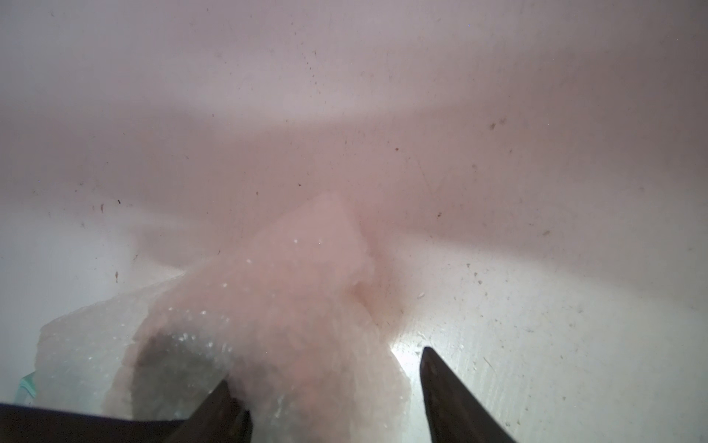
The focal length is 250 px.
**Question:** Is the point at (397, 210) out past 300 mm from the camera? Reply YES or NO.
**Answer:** NO

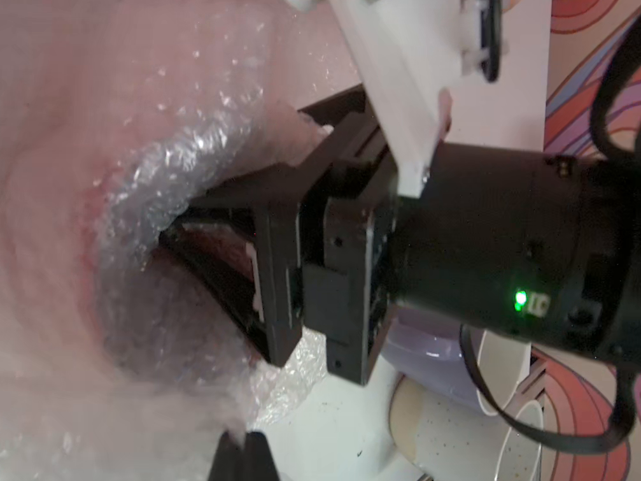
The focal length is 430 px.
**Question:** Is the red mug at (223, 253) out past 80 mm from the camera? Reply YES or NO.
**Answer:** YES

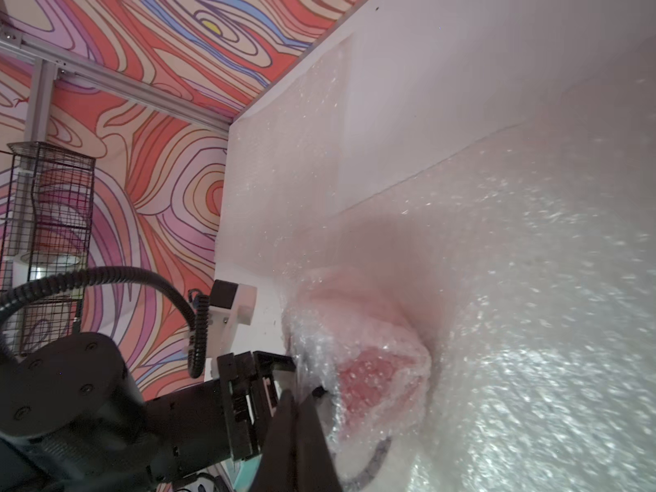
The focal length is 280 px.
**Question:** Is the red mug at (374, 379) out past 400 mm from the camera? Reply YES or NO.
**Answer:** NO

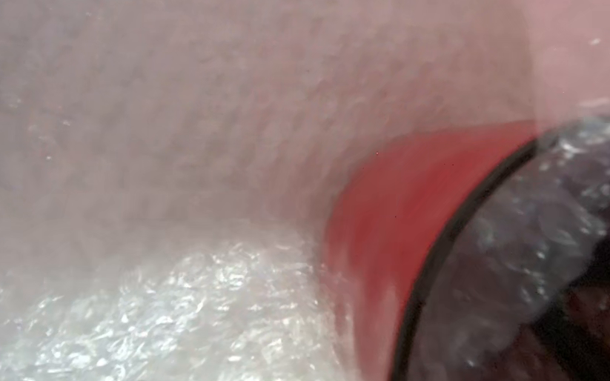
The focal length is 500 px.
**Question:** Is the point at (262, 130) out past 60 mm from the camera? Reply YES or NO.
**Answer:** YES

